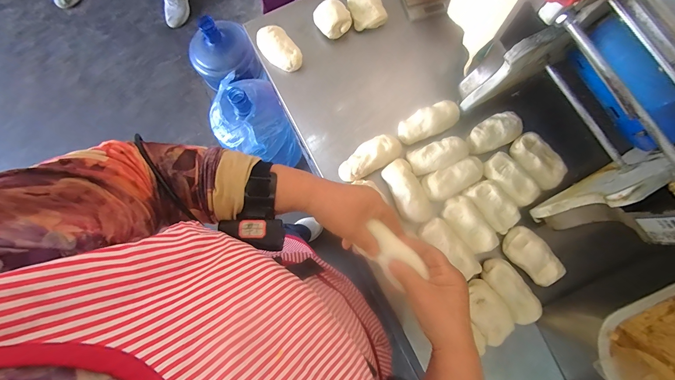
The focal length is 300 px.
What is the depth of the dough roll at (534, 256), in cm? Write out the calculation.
Opposite edges: (507, 232), (559, 279)
Actual span ≈ 11.4 cm
Span in pixels = √((559 − 507)² + (279 − 232)²) = 70 px
Depth = focal length × actual span / span in pixels = 300 × 11.4 / 70 = 48.9 cm
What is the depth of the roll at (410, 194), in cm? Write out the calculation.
Opposite edges: (392, 161), (423, 223)
Actual span ≈ 11.6 cm
Span in pixels = √((423 − 392)² + (223 − 161)²) = 69 px
Depth = focal length × actual span / span in pixels = 300 × 11.6 / 69 = 50.4 cm
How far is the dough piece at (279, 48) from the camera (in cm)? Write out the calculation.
Opposite edges: (261, 28), (296, 70)
Actual span ≈ 10.5 cm
Span in pixels = √((296 − 261)² + (70 − 28)²) = 55 px
Depth = focal length × actual span / span in pixels = 300 × 10.5 / 55 = 57.3 cm
